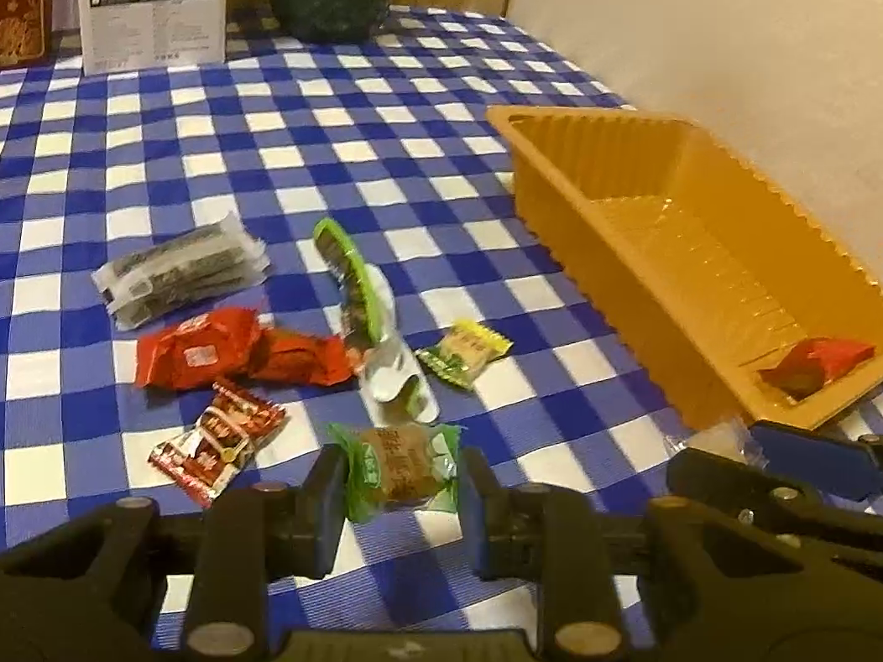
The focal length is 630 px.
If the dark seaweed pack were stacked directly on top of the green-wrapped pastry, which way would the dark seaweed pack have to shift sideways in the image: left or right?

Right

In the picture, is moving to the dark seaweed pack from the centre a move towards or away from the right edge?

Away from

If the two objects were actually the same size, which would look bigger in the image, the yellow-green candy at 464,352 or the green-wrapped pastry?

The green-wrapped pastry

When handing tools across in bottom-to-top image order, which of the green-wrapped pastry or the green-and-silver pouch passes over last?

The green-and-silver pouch

